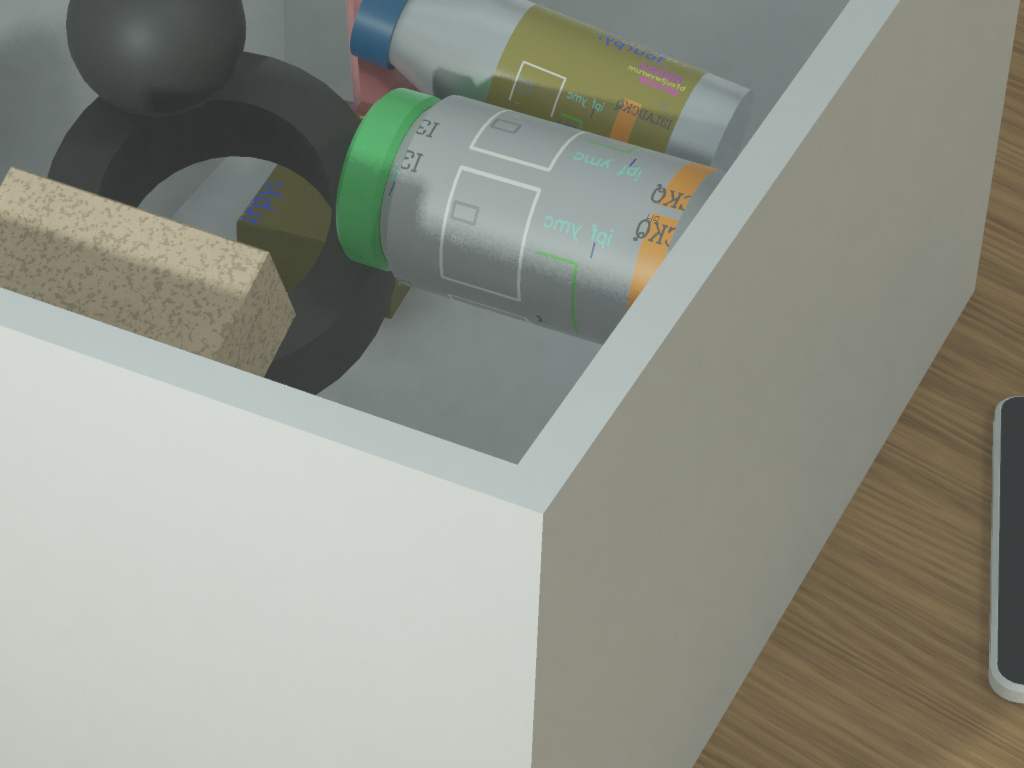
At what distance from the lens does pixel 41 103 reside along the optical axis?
1118 mm

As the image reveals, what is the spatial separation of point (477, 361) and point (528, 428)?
0.132 ft

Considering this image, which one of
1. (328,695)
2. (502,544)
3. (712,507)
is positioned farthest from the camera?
(712,507)

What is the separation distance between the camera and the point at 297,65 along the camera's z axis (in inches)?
50.90

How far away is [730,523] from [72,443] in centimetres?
21.9

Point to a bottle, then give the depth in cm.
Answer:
(556,73), 102.8 cm

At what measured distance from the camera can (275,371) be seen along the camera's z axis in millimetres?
1038

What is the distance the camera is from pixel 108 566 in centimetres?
89.7

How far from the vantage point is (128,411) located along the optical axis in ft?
2.801

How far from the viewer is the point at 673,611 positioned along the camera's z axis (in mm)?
957

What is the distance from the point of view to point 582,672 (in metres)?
0.886

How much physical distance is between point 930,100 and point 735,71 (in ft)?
0.489

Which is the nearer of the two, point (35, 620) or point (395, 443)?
point (395, 443)

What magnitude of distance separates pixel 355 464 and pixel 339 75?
0.481 meters

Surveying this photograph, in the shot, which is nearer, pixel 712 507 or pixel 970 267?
pixel 712 507

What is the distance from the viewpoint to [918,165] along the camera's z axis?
42.29 inches

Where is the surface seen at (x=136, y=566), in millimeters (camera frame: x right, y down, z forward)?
(-102, 50, 891)

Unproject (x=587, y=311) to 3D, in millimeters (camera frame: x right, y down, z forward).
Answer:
(23, -22, 974)
